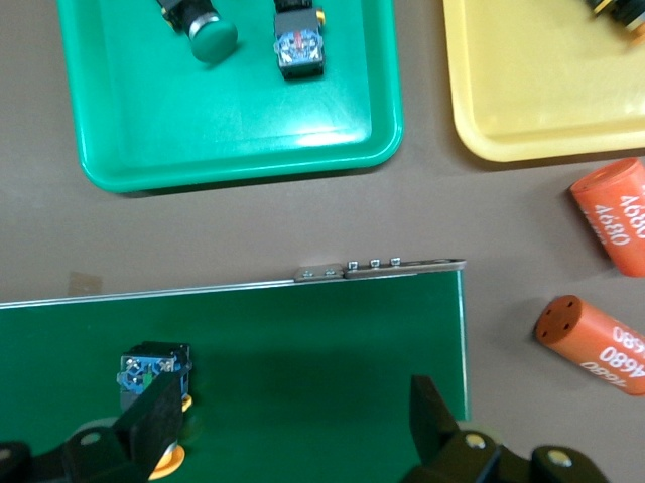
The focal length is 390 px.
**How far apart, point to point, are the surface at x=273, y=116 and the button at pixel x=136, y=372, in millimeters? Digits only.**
215

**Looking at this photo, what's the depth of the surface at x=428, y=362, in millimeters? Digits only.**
260

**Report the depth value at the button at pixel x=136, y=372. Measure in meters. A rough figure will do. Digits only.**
0.25

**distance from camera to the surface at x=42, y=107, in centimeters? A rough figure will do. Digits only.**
32

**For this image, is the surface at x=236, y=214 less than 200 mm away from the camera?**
No.

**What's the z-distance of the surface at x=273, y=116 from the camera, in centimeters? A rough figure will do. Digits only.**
32

